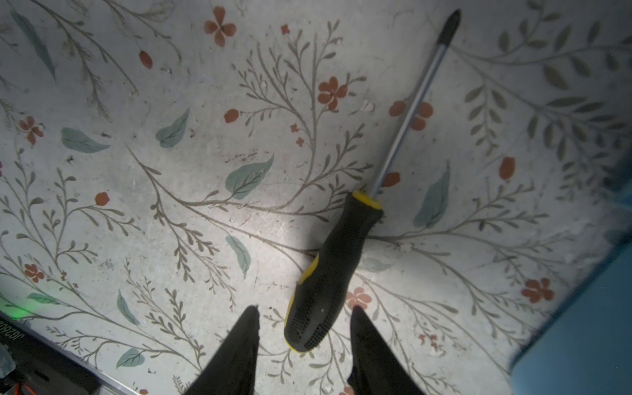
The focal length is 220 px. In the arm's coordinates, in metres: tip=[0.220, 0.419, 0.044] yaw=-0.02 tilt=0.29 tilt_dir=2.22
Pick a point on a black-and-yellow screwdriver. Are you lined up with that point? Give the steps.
Black-and-yellow screwdriver: at (341, 246)
Going straight down, the gripper lands at: (306, 302)
Error right in the picture ≈ 0.015 m
Error up in the picture ≈ 0.025 m
Picture right, in the arm's axes = (cos(yaw), sin(yaw)) = (cos(-0.02), sin(-0.02)) = (1.000, -0.020)
Picture up, in the arm's axes = (-sin(yaw), cos(yaw)) = (0.020, 1.000)
Move = error right × picture right + error up × picture up = 0.015 × (1.000, -0.020) + 0.025 × (0.020, 1.000) = (0.015, 0.025) m
Goal = tip + move = (0.220, 0.419) + (0.015, 0.025) = (0.235, 0.444) m
Length of the move = √(0.015² + 0.025²) = 0.029 m
Lined up (within 0.02 m)? 0.029 ≥ 0.02, so no
